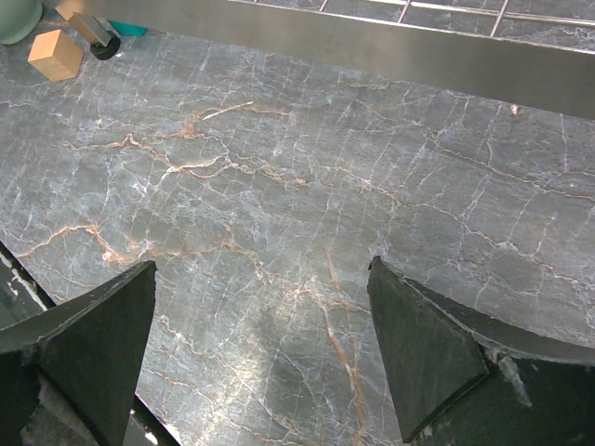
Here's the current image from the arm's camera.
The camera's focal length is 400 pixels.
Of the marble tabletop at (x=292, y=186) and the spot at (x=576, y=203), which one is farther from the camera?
The marble tabletop at (x=292, y=186)
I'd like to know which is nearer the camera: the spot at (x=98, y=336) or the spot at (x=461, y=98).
The spot at (x=98, y=336)
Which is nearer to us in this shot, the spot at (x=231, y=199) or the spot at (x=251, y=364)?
The spot at (x=251, y=364)
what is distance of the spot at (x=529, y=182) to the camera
188 millimetres
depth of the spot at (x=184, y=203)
234 millimetres
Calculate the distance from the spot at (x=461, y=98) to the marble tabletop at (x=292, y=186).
96 millimetres
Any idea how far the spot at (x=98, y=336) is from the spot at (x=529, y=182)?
184 millimetres
